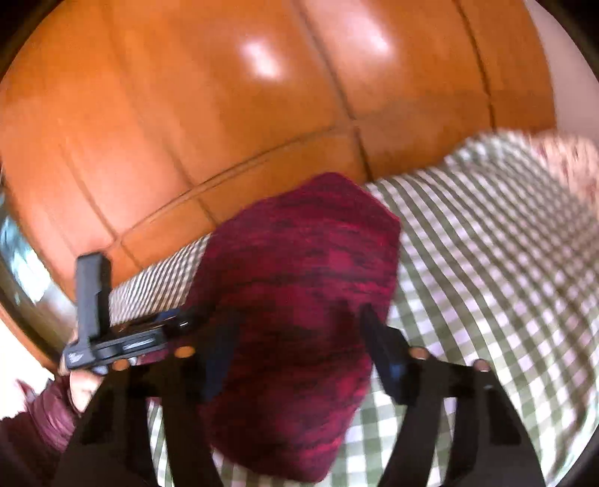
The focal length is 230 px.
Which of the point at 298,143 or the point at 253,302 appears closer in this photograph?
the point at 253,302

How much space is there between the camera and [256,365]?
0.410 ft

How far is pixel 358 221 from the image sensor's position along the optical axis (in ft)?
0.600

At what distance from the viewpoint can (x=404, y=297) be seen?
23.0cm

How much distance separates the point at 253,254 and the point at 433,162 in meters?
0.458

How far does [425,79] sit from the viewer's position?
0.294 meters

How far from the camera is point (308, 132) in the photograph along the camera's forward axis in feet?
1.292

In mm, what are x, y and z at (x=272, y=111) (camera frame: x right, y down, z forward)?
(-45, -265, 364)

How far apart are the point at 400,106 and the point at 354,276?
386 millimetres

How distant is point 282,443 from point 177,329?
0.370ft

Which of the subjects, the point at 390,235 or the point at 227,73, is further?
the point at 227,73

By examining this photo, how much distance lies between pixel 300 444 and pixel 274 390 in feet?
0.116

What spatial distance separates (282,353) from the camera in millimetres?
128

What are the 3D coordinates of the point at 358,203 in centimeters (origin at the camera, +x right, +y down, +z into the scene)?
(5.3, -4.8, 19.6)

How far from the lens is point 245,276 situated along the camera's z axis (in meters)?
0.162

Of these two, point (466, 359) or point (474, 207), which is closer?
point (466, 359)

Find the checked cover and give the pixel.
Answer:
(505, 262)

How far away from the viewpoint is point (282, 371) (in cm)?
12.1
